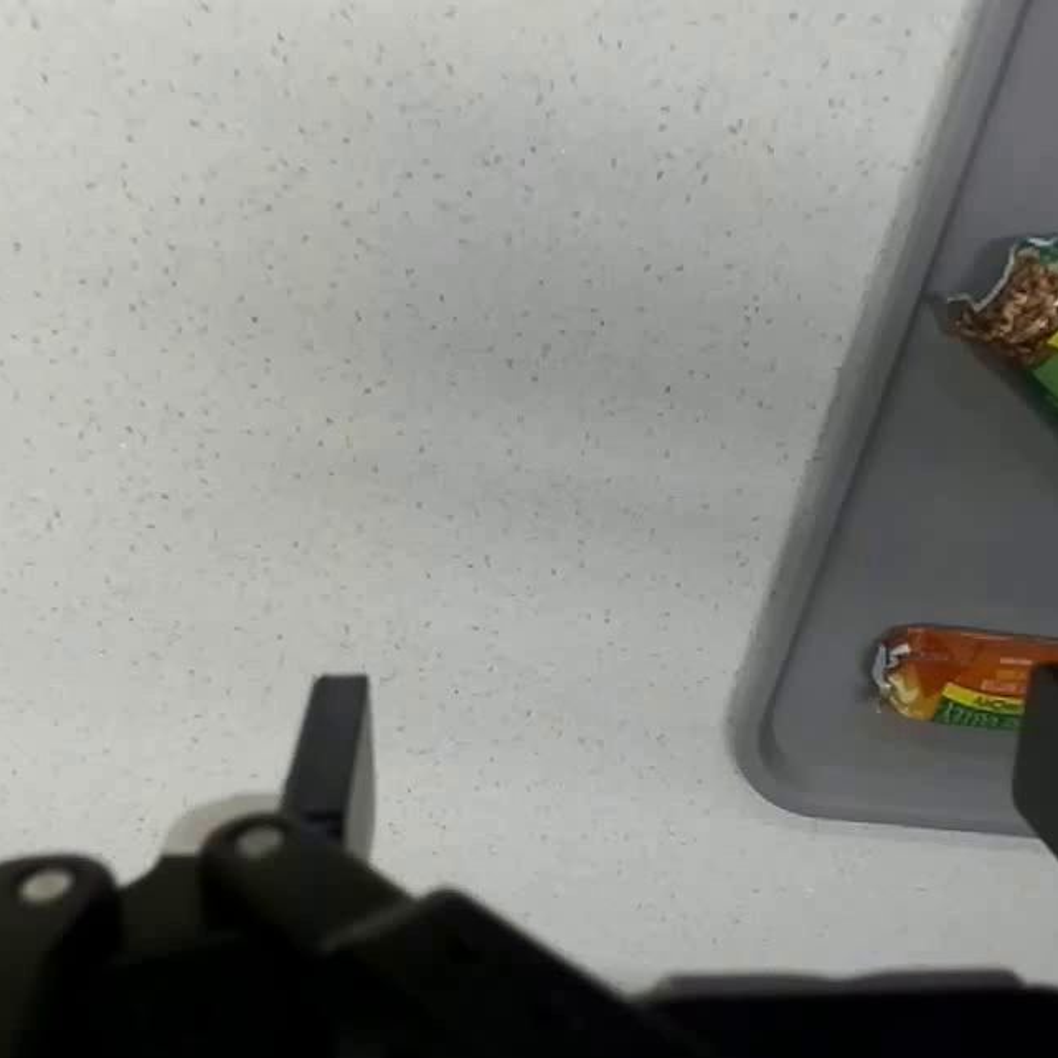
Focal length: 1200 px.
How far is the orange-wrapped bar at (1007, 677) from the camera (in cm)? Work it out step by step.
Actual span ~ 4.5 cm
Opposite edges: (1002, 731), (1012, 632)
Span in pixels = sqrt((1012 - 1002)**2 + (731 - 632)**2) = 100 px
Distance = focal length * actual span / span in pixels = 1200 * 4.5 / 100 = 54.0 cm
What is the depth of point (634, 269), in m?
0.459
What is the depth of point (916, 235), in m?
0.438
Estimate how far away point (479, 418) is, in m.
0.487
